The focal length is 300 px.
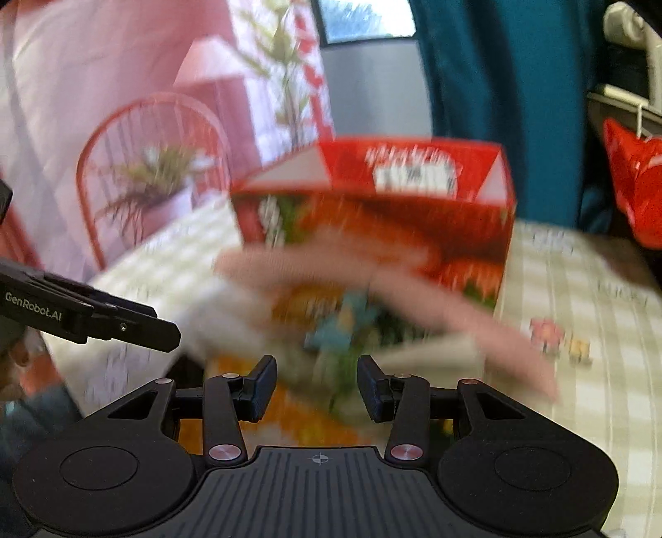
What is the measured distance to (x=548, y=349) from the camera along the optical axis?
0.230 m

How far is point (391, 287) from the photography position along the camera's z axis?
0.847 feet

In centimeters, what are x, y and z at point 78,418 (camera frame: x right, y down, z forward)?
(-26.9, 14.5, 24.9)

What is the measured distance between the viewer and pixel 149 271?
1.563 ft

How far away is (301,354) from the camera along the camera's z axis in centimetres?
24.5

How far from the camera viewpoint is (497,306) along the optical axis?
0.289 meters

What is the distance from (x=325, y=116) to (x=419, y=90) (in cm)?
103.4

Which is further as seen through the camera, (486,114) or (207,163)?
(207,163)

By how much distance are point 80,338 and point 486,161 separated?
1.643 ft

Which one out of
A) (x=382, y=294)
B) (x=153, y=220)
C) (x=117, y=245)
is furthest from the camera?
(x=153, y=220)

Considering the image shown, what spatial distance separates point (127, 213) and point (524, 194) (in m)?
0.768

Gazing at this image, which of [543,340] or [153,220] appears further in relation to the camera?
[153,220]

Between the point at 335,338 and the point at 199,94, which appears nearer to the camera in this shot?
the point at 335,338

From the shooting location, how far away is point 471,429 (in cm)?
6.1

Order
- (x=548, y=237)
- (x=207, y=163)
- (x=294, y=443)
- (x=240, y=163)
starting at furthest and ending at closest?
(x=240, y=163), (x=207, y=163), (x=548, y=237), (x=294, y=443)

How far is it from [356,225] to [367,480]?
0.825 feet

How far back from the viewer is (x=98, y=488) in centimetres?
3.7

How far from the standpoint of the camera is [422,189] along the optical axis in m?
0.434

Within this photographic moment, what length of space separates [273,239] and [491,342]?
24.9 centimetres

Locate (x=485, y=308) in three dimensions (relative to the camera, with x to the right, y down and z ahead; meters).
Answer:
(0.159, 0.018, 0.263)

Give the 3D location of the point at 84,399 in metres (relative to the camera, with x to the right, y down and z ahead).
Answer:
(-0.273, 0.129, 0.269)

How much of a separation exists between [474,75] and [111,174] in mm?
687

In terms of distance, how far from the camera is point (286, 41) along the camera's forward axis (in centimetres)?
74.2
